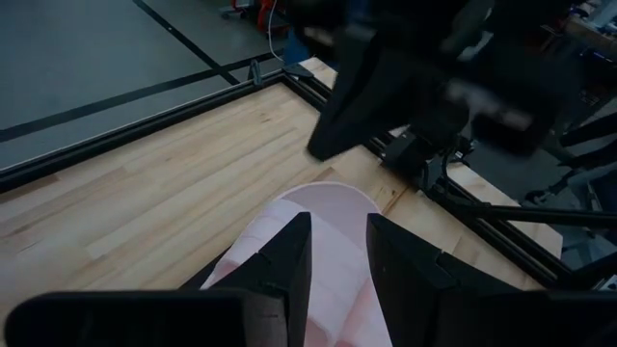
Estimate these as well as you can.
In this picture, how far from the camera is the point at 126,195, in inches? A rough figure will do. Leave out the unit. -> 18
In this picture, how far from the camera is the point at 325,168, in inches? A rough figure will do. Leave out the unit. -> 25
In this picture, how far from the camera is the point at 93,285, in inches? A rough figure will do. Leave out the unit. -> 15
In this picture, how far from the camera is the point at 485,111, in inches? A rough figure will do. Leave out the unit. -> 7
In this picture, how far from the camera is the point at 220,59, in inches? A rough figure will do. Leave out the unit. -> 93
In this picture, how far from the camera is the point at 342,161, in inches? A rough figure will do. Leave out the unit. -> 26
